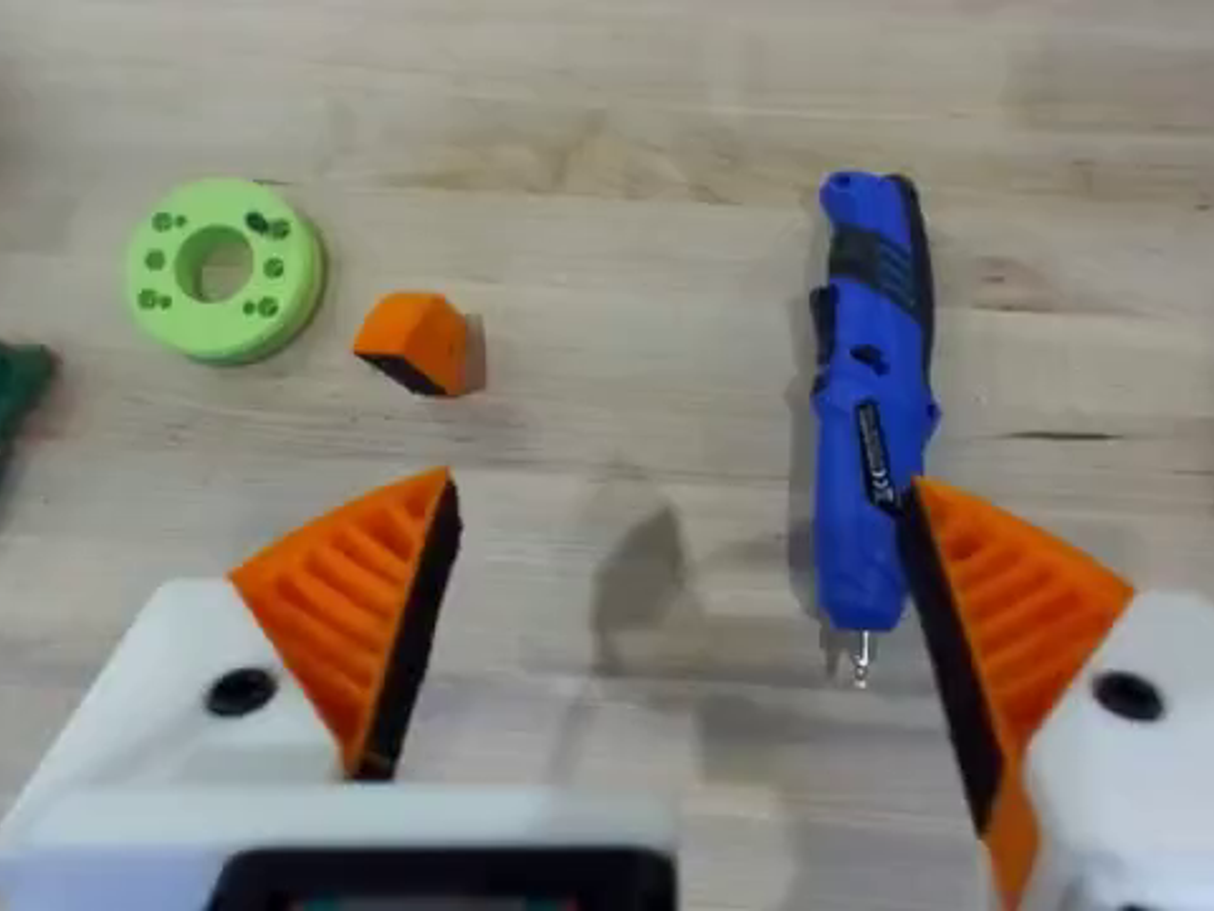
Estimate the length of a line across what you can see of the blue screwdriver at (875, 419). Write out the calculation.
Real span ≈ 20.1 cm
Edges: (873, 175), (878, 633)
Span in the image = √((878 - 873)² + (633 - 175)²) = 458 px
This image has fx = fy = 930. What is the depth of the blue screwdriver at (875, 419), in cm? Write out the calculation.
Depth = focal length · real span / span in the image = 930 · 20.1 / 458 = 40.8 cm
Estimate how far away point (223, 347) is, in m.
0.427
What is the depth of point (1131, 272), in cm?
43.8
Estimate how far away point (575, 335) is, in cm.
44.4
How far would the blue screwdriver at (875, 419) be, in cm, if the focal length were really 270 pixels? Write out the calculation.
Depth = focal length · real span / span in the image = 270 · 20.1 / 458 = 11.8 cm
